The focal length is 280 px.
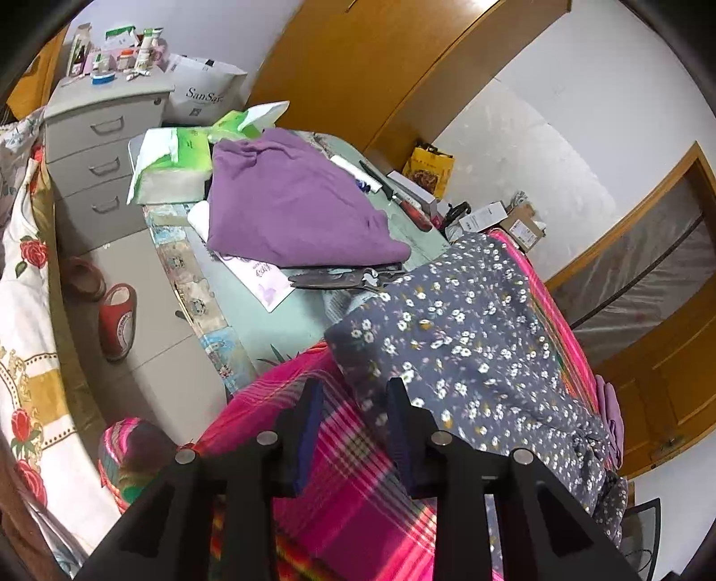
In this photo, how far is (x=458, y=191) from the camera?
126.2 cm

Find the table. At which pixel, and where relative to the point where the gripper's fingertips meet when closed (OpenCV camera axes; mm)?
[269,322], offset (-86, -25, 138)

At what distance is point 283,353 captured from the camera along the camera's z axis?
0.262 m

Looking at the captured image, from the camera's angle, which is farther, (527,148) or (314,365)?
(527,148)

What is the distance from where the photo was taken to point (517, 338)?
245mm

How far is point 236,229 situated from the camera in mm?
256

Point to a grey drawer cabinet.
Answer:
[103, 134]

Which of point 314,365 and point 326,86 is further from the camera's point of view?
point 326,86

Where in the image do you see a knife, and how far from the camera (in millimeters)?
[390,193], 590 millimeters

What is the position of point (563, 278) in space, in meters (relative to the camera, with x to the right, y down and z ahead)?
(1.089, -0.180, 1.112)

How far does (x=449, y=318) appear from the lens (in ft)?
0.649

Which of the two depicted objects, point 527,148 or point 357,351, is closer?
point 357,351

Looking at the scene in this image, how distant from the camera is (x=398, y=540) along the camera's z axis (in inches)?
3.96

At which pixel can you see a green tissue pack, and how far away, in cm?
(175, 166), 23.0 cm

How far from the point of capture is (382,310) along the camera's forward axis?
6.49 inches

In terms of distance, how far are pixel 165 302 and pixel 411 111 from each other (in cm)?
109.4

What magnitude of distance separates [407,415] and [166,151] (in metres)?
0.360

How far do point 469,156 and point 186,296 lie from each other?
1.418 meters

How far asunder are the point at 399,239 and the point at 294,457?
1.592 ft

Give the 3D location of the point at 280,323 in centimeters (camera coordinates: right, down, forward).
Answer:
(-7.6, 1.2, 27.6)

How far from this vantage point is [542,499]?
46 millimetres
